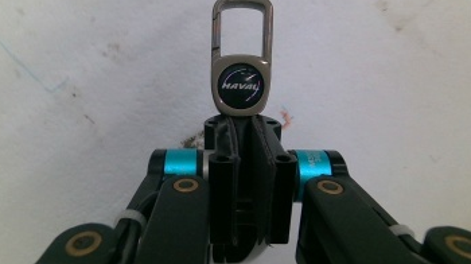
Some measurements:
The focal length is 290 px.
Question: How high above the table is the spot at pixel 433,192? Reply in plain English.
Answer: Relative to the table, the height of the spot at pixel 433,192 is 0 millimeters.

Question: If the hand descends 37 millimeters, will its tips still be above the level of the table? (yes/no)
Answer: Yes

